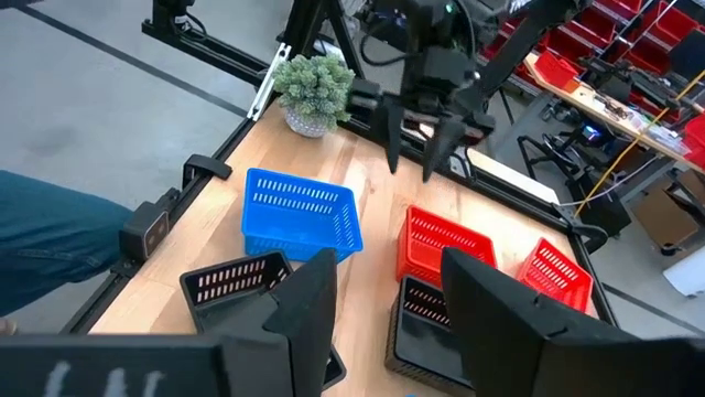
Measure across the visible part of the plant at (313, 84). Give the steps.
True size ≈ 10.5 cm
Opposite edges: (312, 121), (314, 56)
Size in the image = sqrt((314 - 312)^2 + (121 - 56)^2) = 65 px
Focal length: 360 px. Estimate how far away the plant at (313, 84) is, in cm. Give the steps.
Depth = focal length * true size / size in the image = 360 * 10.5 / 65 = 58.2 cm
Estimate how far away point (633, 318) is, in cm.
225.9
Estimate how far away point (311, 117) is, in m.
0.603
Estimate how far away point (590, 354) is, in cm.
4.9
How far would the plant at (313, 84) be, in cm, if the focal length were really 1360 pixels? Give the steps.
Depth = focal length * true size / size in the image = 1360 * 10.5 / 65 = 219.7 cm
